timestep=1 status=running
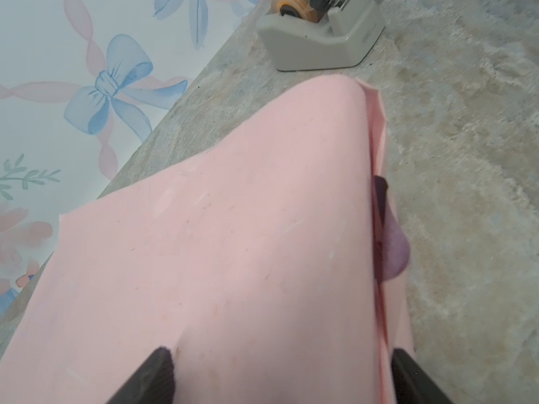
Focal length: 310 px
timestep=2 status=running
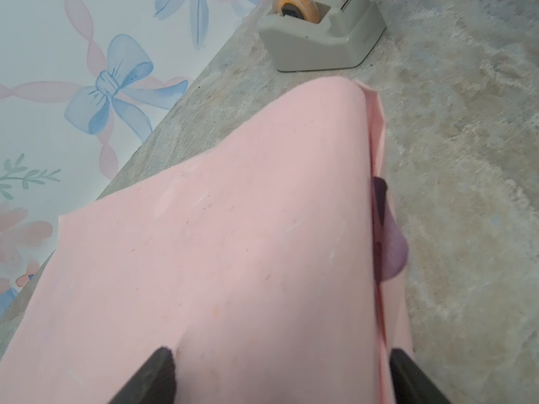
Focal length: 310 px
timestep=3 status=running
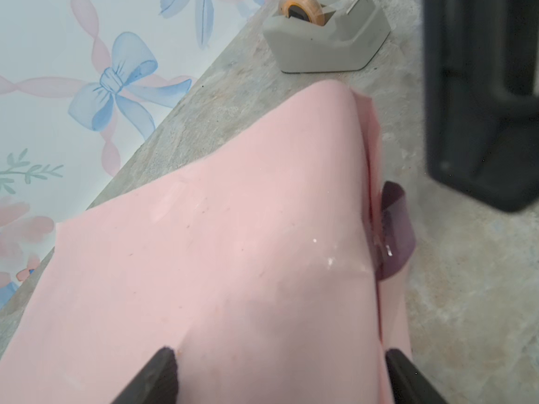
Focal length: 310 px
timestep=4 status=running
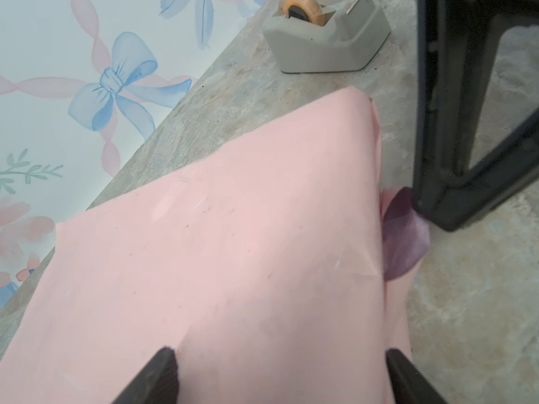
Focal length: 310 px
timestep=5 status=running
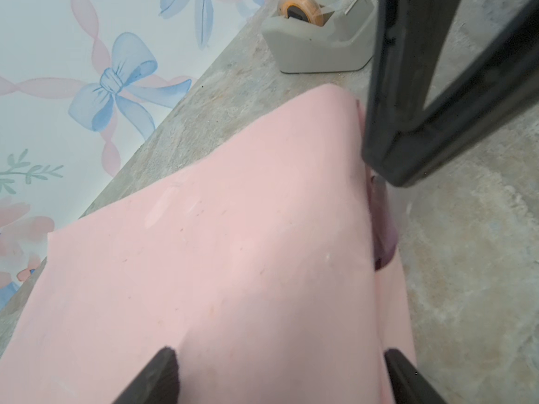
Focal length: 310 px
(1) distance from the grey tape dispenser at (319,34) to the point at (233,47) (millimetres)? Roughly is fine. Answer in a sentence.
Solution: The Euclidean distance from the grey tape dispenser at (319,34) to the point at (233,47) measures 250 millimetres.
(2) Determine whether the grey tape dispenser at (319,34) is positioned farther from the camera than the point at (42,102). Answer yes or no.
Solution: no
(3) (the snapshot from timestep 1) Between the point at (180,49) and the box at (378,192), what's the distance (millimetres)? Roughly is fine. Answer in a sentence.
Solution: The point at (180,49) and the box at (378,192) are 491 millimetres apart.
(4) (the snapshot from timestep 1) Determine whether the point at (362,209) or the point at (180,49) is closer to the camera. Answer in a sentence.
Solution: Of the point at (362,209) and the point at (180,49), the camera is closer to the point at (362,209).
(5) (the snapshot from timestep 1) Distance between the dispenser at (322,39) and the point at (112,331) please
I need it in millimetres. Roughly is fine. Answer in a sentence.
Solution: The direct distance between the dispenser at (322,39) and the point at (112,331) works out to 247 millimetres.
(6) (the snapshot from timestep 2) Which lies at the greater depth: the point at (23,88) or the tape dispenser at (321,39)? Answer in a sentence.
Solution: Measured from the camera, the farther of the point at (23,88) and the tape dispenser at (321,39) is the point at (23,88).
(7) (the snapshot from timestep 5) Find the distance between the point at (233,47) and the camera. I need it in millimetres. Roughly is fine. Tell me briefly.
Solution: The point at (233,47) sits 481 millimetres from the camera.
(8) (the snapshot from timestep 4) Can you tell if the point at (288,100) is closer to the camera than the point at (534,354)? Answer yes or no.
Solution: no
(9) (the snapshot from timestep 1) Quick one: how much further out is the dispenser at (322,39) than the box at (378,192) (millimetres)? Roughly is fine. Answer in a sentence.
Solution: The depth offset of the dispenser at (322,39) relative to the box at (378,192) is 161 millimetres.
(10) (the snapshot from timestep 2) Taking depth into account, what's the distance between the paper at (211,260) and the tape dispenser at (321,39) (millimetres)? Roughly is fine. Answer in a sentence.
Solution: The distance from the paper at (211,260) to the tape dispenser at (321,39) is 221 millimetres.
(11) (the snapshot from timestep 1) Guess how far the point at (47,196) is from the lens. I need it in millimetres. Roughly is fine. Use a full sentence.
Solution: The camera's distance to the point at (47,196) comes out to 452 millimetres.
